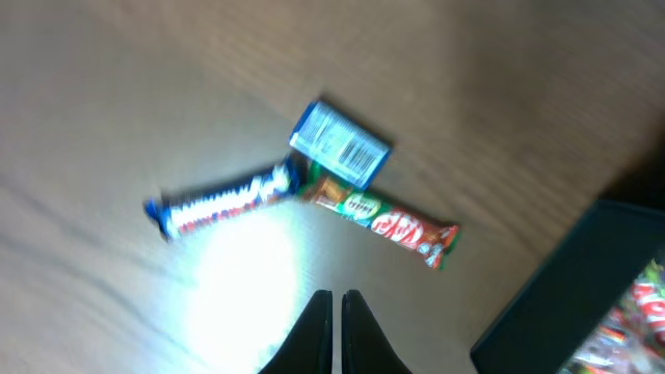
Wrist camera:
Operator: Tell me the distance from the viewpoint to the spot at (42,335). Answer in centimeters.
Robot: It's 33.9 centimeters away.
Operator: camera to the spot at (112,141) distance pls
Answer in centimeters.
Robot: The depth is 30.5 centimeters.
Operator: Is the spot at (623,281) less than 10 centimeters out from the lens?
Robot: No.
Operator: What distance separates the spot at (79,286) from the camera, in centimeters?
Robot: The depth is 32.9 centimeters.
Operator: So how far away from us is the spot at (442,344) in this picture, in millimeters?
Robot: Roughly 314 millimeters.
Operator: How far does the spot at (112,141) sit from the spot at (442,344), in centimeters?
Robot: Approximately 35.7 centimeters.
